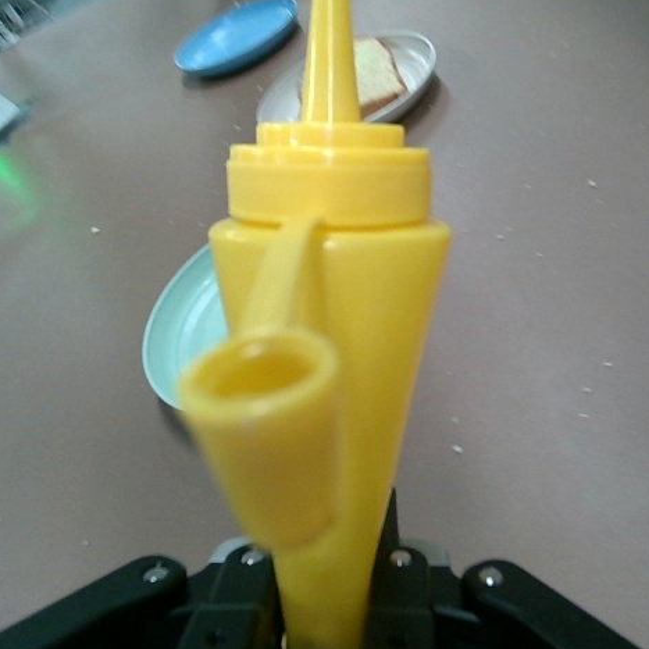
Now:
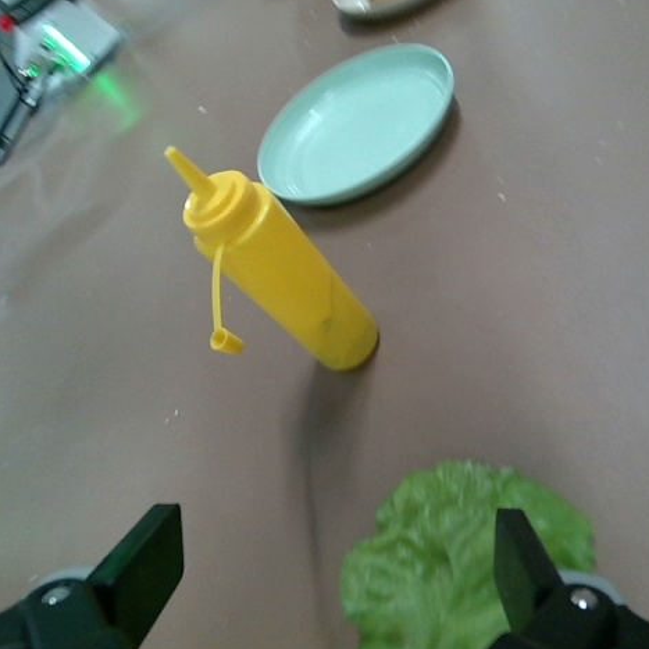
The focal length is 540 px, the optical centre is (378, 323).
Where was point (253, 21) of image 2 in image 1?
[170, 120]
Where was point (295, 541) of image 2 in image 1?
out of view
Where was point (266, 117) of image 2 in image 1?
[171, 252]
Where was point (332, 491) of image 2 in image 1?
out of view
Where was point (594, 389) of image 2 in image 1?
out of view
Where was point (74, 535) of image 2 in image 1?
out of view
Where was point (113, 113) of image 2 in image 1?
out of view
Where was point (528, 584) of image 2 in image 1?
on the gripper
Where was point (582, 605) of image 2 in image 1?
on the gripper
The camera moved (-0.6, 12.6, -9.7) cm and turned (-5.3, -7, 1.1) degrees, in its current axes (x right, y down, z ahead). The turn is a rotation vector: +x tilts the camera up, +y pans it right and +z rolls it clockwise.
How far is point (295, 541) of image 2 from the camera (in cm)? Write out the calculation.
Match in image 1: out of view, so can't triangulate
Depth by eye ≈ 31.2 cm
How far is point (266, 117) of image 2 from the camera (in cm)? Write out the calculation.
Match in image 1: (171, 252)
Lens distortion: small
Without the rotation = (171, 252) rotated by (5.3, 7, -1.1) degrees = (239, 207)
Disparity in y = 207 − 117 = 90 px
Pixels from centre = 207 − 323 = -116 px
Depth = (focal length × move down − pixels from centre × move ahead) / disparity = (540 × 12.6 − (-116) × (-9.7)) / 90 = (6804 − 1125.2) / 90 = 5678.8 / 90 = 63.1 cm
